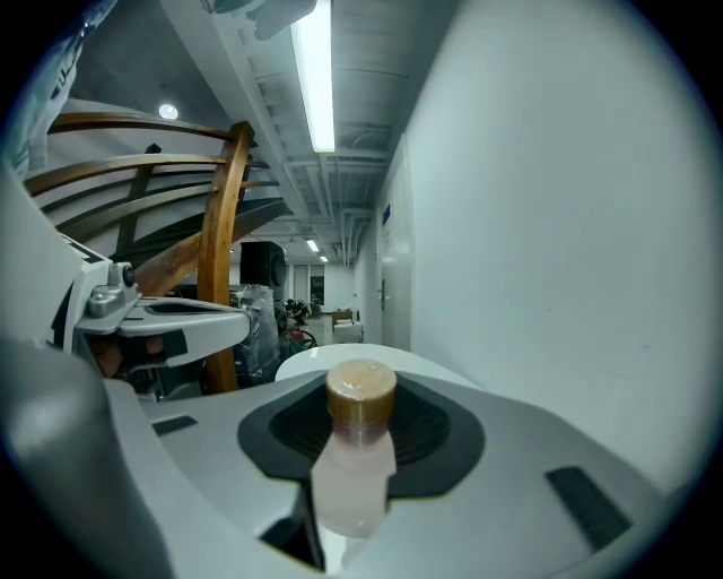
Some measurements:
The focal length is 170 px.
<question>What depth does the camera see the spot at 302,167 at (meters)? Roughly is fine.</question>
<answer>1.62 metres</answer>
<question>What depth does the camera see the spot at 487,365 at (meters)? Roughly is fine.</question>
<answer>0.38 metres</answer>
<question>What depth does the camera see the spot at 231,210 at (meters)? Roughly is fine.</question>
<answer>0.84 metres</answer>
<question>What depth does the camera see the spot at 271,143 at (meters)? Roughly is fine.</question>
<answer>1.06 metres</answer>
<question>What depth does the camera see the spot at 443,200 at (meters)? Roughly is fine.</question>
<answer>0.58 metres</answer>
